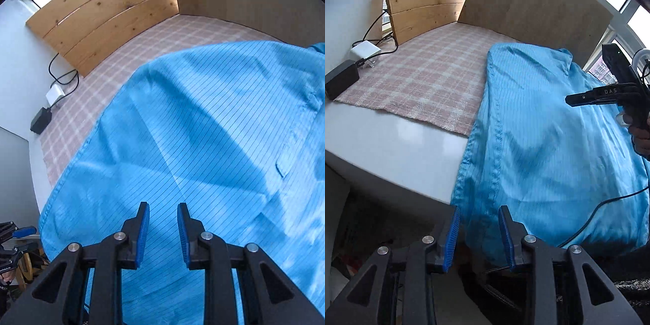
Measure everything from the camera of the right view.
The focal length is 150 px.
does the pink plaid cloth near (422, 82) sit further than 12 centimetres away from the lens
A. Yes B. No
A
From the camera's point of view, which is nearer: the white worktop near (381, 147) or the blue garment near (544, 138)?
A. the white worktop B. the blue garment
A
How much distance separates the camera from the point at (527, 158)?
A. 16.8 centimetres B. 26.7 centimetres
A
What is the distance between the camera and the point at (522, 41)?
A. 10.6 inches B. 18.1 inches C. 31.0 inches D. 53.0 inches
B
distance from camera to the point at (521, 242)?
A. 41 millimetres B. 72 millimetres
B
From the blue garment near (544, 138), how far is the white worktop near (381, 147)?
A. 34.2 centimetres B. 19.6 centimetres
B
